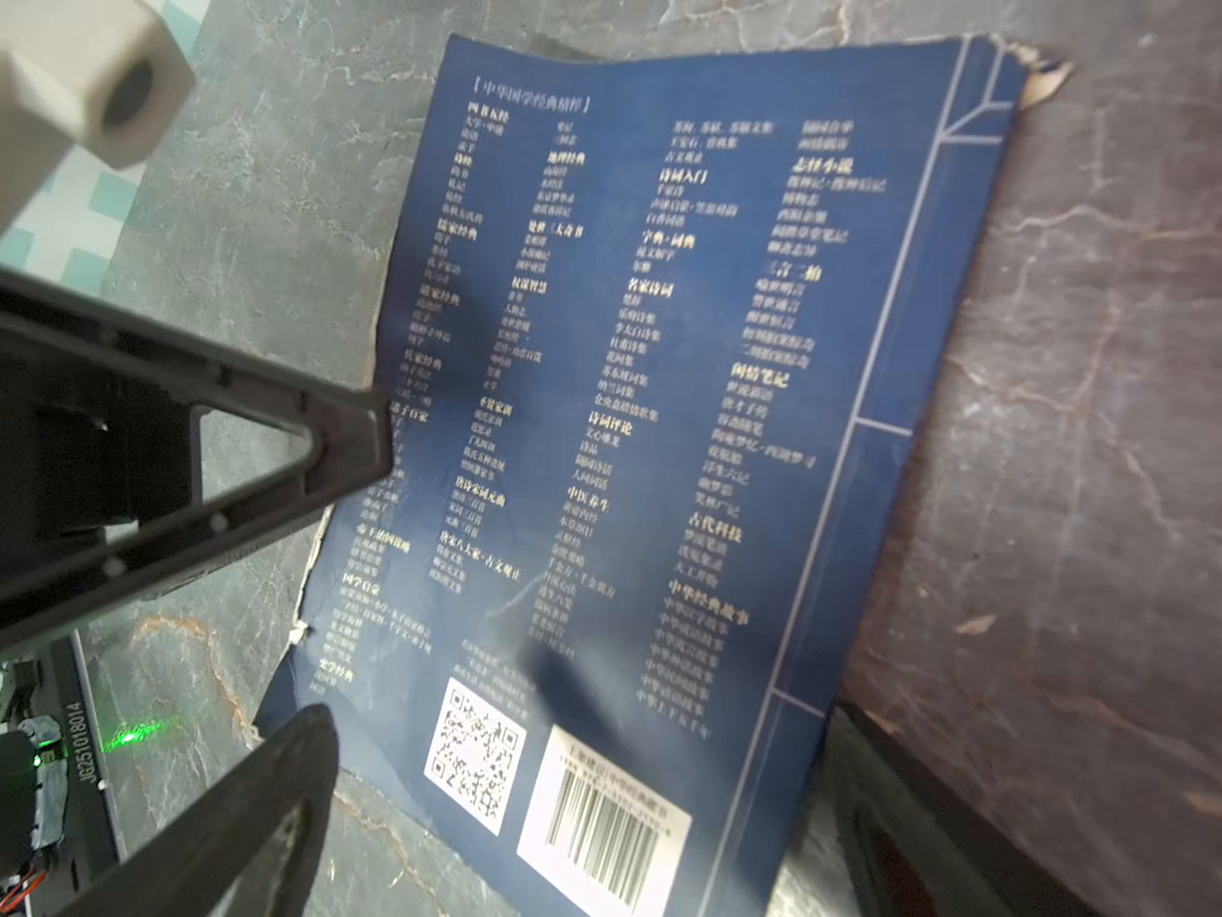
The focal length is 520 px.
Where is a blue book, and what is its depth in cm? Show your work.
Position in the image: (684, 243)
Edges: (486, 880), (739, 55)
Size in the image = √((739 - 486)² + (880 - 55)²) = 863 px
Actual size ≈ 20.3 cm
Depth = focal length × actual size / size in the image = 520 × 20.3 / 863 = 12.2 cm
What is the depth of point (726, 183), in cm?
12.3
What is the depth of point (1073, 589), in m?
0.084
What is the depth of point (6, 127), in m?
0.108
